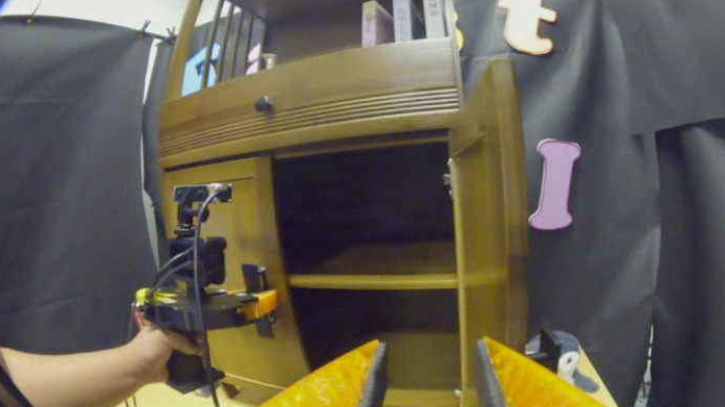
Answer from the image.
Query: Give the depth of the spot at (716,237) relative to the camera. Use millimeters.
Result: 393
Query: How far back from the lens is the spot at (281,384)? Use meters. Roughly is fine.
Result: 0.54
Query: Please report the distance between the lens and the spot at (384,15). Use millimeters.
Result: 690
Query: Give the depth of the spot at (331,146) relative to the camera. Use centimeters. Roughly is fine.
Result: 46
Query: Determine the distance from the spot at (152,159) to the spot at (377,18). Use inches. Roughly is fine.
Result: 39
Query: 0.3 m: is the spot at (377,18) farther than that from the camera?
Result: yes
